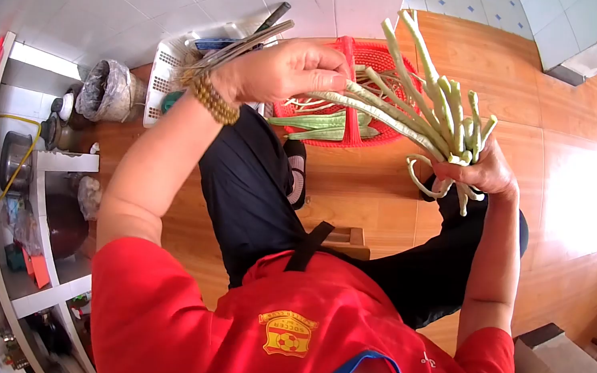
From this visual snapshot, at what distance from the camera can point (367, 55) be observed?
65.5 centimetres

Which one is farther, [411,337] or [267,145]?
[267,145]

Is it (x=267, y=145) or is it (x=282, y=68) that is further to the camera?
(x=267, y=145)

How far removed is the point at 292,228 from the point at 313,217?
371mm

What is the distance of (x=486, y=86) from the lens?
677 mm

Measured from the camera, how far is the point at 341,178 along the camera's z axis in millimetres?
781

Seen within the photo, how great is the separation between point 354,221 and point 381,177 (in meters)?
0.17

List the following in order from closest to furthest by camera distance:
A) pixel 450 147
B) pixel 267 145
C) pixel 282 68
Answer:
pixel 282 68, pixel 450 147, pixel 267 145

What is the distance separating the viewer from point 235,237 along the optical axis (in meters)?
0.40

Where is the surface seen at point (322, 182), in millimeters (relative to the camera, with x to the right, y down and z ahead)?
(79, -14, 794)

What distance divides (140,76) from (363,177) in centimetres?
112.1

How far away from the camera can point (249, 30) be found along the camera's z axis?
0.69m

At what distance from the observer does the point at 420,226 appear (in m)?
0.73

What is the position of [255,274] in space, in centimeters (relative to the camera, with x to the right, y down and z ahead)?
(-7.1, 14.1, 37.5)

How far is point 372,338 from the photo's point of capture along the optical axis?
7.63 inches

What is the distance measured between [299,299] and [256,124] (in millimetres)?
280

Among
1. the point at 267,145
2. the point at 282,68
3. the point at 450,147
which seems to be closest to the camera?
the point at 282,68

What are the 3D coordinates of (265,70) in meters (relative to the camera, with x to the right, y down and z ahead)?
(-0.030, -0.100, 0.195)

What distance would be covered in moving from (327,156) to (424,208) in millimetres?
359

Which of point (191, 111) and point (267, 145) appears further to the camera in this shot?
point (267, 145)

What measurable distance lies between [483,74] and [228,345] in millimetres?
1076

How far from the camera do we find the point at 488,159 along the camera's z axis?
22.0 centimetres

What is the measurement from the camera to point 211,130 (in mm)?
239
